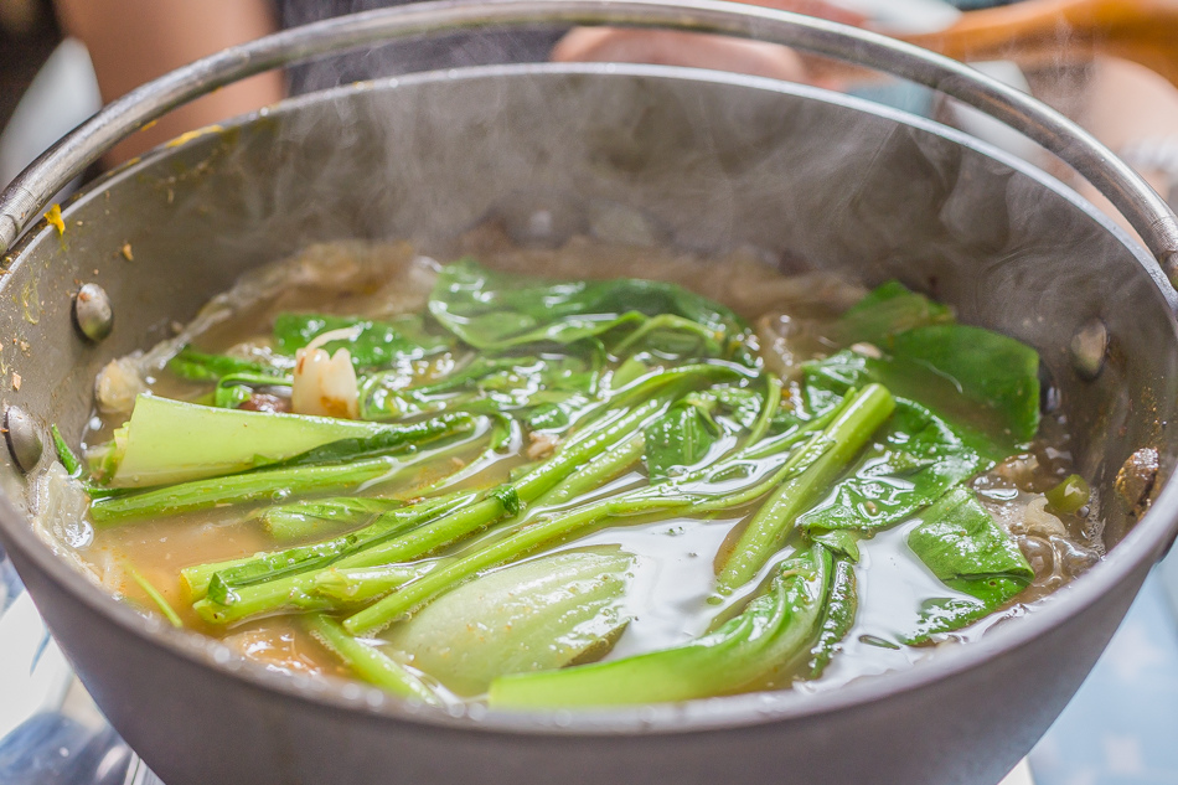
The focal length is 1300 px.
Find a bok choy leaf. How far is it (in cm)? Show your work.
Pixel: (521, 620)
Edge pixels: (394, 647), (628, 583)
Size in the image = sqrt((628 - 394)^2 + (647 - 583)^2) = 243 px
True size: about 4.6 cm
Distance from the camera = focal length * true size / size in the image = 1300 * 4.6 / 243 = 24.6 cm
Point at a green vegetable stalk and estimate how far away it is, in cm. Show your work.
Pixel: (697, 657)
Edge pixels: (494, 707), (823, 605)
Size in the image = sqrt((823 - 494)^2 + (707 - 605)^2) = 344 px
True size: about 6.0 cm
Distance from the camera = focal length * true size / size in the image = 1300 * 6.0 / 344 = 22.7 cm
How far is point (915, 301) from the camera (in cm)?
33.9
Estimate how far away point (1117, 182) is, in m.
0.26
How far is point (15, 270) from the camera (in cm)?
27.0
